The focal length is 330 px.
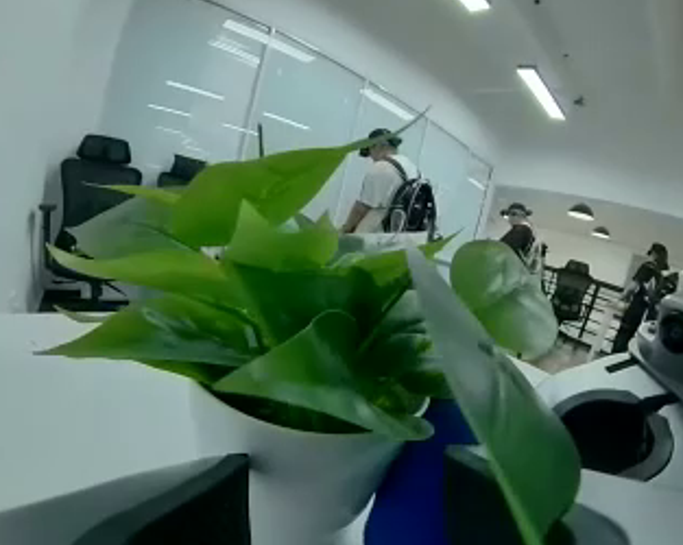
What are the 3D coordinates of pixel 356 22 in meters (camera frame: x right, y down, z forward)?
(0.145, -2.481, 2.889)

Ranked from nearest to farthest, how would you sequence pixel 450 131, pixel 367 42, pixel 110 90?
pixel 110 90 → pixel 367 42 → pixel 450 131

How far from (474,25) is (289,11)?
6.929 ft

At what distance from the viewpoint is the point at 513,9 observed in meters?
2.751

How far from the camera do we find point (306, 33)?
103.59 inches

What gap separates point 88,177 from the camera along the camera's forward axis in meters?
1.777

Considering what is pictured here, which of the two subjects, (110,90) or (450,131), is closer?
(110,90)

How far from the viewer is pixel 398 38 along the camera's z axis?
10.663 ft

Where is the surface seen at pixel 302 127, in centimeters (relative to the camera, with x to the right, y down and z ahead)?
(-35.2, -131.4, 287.6)

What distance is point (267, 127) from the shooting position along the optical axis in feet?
8.742

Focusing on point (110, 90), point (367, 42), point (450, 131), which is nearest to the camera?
point (110, 90)

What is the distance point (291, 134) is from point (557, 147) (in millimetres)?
4310

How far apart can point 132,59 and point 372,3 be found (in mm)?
2364

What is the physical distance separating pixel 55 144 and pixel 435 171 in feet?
13.081

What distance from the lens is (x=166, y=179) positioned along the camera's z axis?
2132 mm

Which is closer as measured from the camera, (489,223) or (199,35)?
(199,35)

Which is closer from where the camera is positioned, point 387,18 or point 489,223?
point 387,18

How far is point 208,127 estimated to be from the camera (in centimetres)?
236.9

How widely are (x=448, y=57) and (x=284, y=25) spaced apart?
2291 millimetres

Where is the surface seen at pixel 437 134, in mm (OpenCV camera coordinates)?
(1231, -1808, 4067)

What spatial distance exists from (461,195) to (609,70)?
2.658 meters

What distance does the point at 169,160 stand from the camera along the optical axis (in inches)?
88.37

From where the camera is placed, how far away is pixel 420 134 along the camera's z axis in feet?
12.654
